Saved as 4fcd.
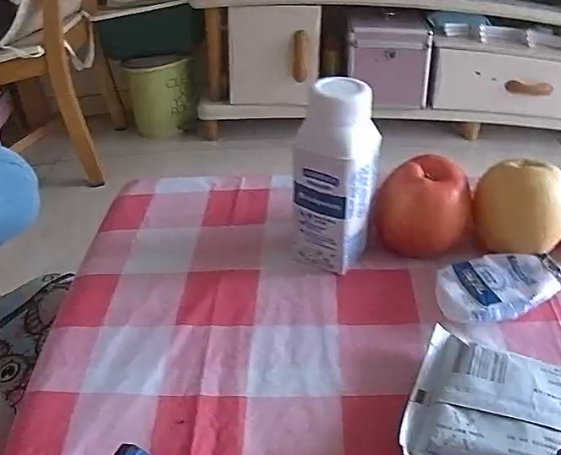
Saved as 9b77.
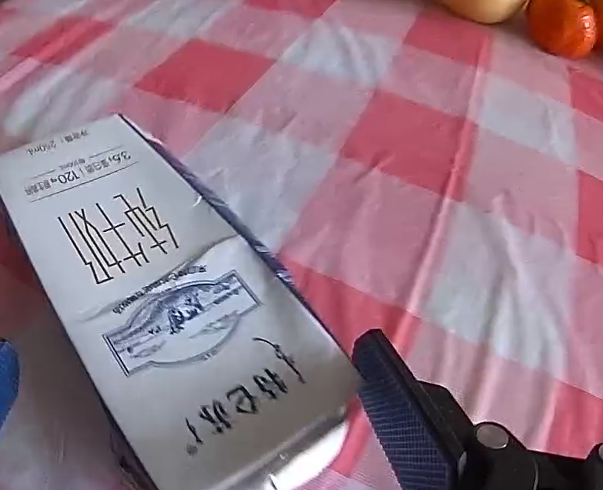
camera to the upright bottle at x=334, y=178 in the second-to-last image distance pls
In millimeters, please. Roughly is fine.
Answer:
About 332 millimetres
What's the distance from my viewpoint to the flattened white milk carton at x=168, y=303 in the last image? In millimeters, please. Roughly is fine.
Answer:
About 111 millimetres
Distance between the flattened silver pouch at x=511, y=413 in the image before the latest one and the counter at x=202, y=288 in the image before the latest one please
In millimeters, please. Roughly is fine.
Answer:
About 228 millimetres
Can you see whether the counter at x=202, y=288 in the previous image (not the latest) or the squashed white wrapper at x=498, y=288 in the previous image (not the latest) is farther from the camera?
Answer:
The counter
